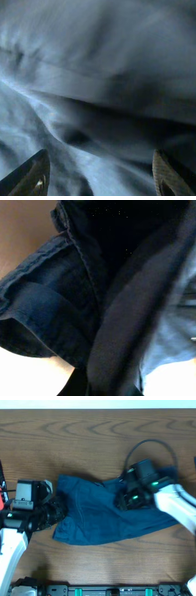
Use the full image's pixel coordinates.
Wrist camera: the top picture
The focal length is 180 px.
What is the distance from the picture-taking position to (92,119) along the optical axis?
12.8 centimetres

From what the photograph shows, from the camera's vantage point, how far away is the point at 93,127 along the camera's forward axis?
12.9cm

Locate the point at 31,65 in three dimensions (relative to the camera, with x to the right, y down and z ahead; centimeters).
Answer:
(-5.2, -2.6, 14.3)

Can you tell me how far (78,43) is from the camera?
0.122 m

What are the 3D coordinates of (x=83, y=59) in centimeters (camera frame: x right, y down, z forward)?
(-1.0, -2.6, 12.4)

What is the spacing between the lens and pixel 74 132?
0.439 feet

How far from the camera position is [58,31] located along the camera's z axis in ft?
0.413

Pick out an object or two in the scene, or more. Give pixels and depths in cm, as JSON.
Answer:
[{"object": "wrinkled cloth", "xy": [90, 80], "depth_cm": 12.6}]

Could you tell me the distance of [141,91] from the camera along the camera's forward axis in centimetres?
11.3

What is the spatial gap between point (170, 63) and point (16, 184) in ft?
0.311

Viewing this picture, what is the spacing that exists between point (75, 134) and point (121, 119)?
37 mm

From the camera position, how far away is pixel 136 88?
0.114 metres

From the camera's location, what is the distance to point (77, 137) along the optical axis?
0.135 meters

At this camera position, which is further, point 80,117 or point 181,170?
point 80,117

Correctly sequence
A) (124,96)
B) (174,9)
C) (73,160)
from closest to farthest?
(174,9)
(124,96)
(73,160)
